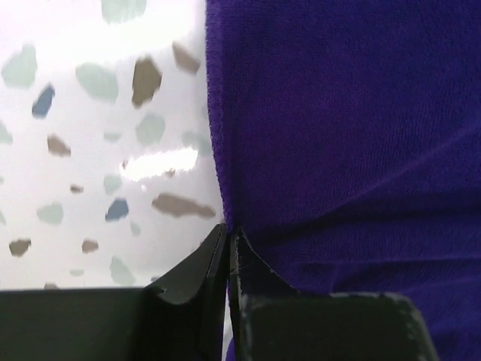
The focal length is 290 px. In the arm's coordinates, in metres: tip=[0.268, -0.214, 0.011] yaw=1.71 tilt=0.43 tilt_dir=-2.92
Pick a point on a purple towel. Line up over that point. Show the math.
Purple towel: at (344, 101)
Spot straight below the gripper: (229, 231)
Error right in the picture ≈ 0.047 m
Error up in the picture ≈ 0.065 m
Picture right, in the arm's axes = (cos(yaw), sin(yaw)) = (cos(1.71), sin(1.71)) = (-0.139, 0.990)
Picture up, in the arm's axes = (-sin(yaw), cos(yaw)) = (-0.990, -0.139)
Move = error right × picture right + error up × picture up = 0.047 × (-0.139, 0.990) + 0.065 × (-0.990, -0.139) = (-0.071, 0.037) m
Target = tip + move = (0.268, -0.214) + (-0.071, 0.037) = (0.197, -0.177) m
Distance to move = √((-0.071)² + 0.037²) = 0.080 m
Already lined up (within 0.02 m)? 0.080 ≥ 0.02, so no
